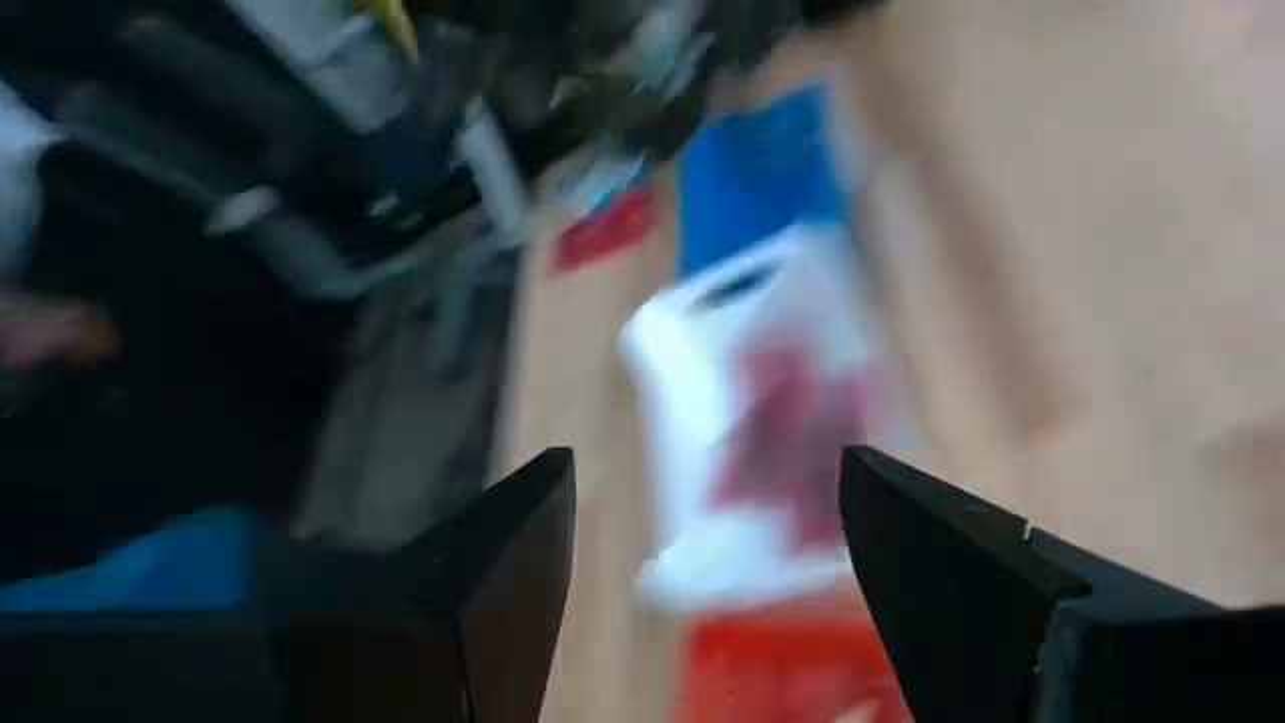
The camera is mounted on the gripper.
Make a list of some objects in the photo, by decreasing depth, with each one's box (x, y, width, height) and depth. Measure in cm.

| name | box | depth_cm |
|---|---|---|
| red package | [554, 189, 103, 84] | 61.2 |
| white plastic bag | [622, 225, 269, 386] | 43.9 |
| red package | [675, 613, 237, 110] | 33.4 |

